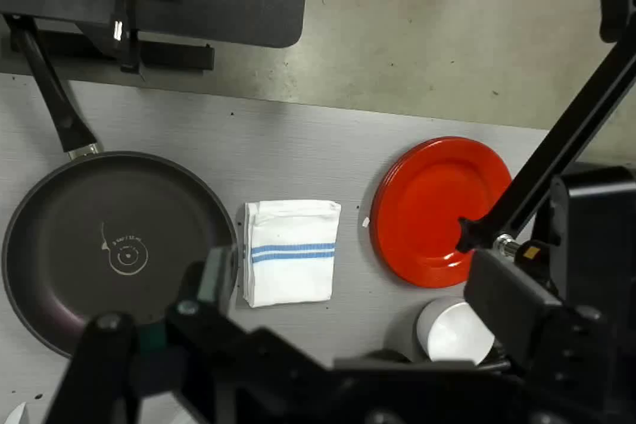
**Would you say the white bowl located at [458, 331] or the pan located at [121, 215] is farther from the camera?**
The white bowl

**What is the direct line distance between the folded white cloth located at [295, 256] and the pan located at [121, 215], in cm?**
About 26.8 cm

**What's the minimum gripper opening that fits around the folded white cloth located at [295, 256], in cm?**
About 14.5 cm

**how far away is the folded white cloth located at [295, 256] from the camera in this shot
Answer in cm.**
About 68.4 cm

